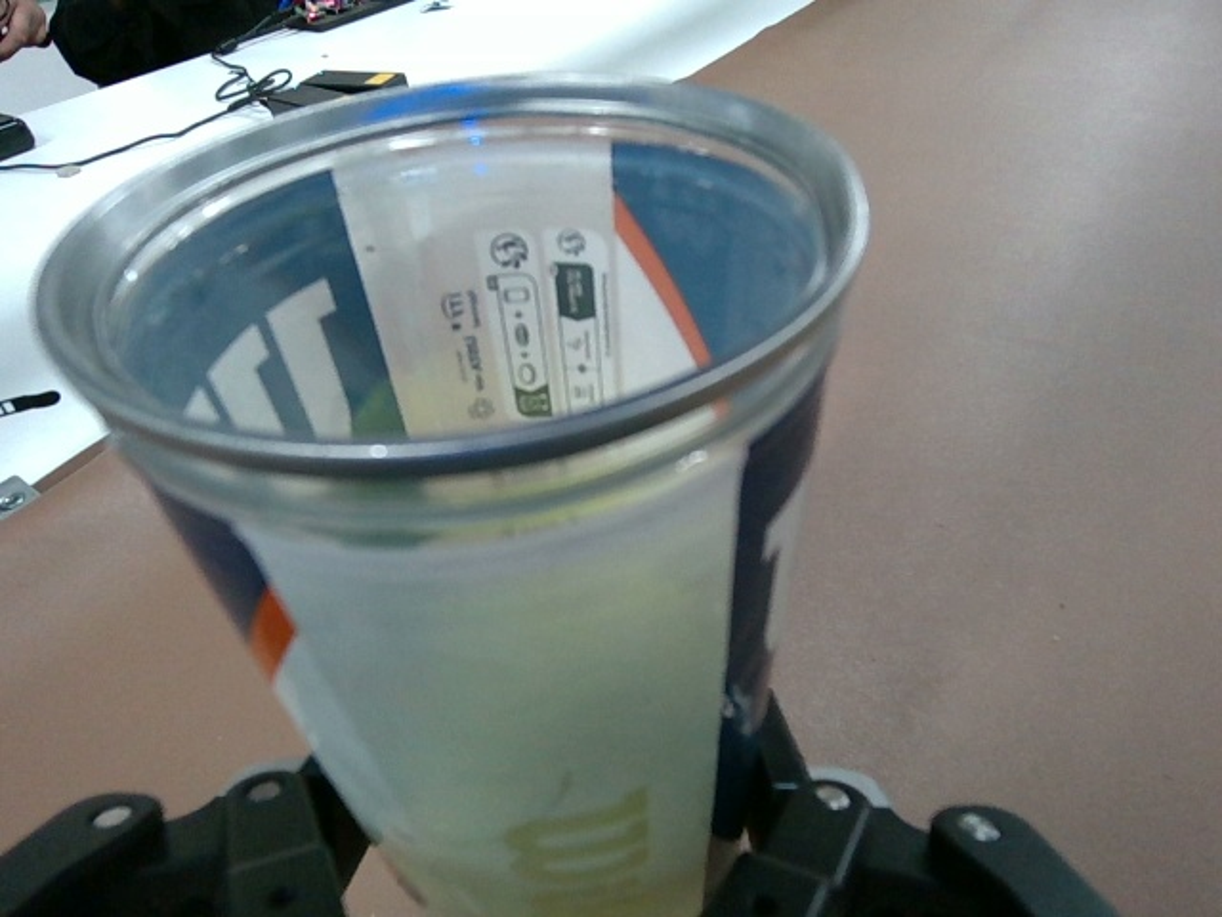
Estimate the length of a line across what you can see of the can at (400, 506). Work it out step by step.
Actual size: about 11.8 cm
Edges: (341, 793), (488, 80)
Apparent size = sqrt((488 - 341)^2 + (793 - 80)^2) = 728 px
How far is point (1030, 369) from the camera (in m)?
0.37
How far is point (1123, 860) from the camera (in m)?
0.21
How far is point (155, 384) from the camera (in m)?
0.11
